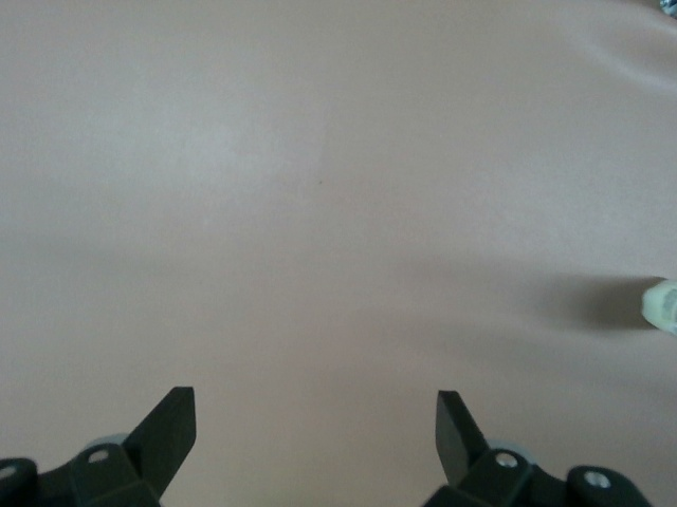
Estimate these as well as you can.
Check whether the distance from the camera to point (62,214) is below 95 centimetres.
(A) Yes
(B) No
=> (A) Yes
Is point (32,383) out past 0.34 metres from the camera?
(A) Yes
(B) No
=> (A) Yes
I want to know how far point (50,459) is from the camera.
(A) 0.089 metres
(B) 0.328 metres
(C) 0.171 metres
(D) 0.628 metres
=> (D) 0.628 metres
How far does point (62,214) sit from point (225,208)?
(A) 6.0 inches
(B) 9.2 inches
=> (B) 9.2 inches
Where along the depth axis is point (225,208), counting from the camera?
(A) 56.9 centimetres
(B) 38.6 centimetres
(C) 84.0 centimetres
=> (A) 56.9 centimetres
